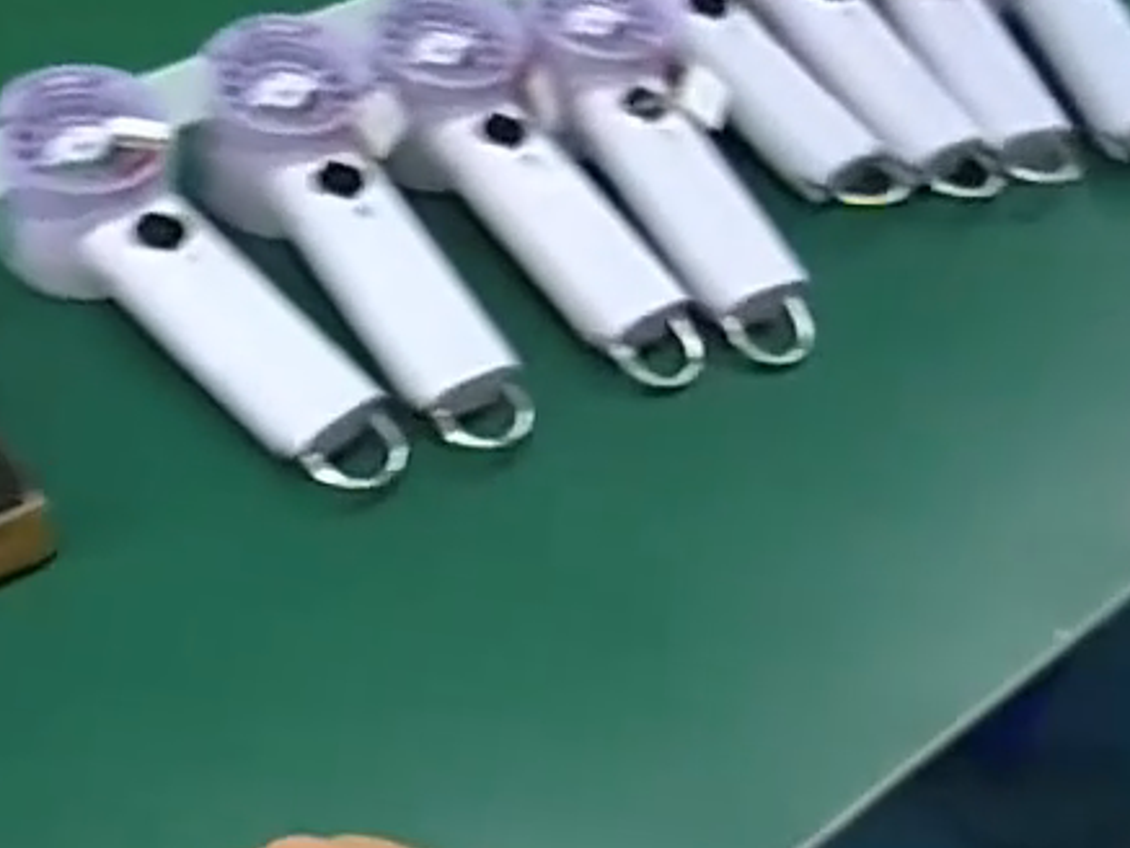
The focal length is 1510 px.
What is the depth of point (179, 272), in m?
0.521
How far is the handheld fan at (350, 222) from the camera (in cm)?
57.4
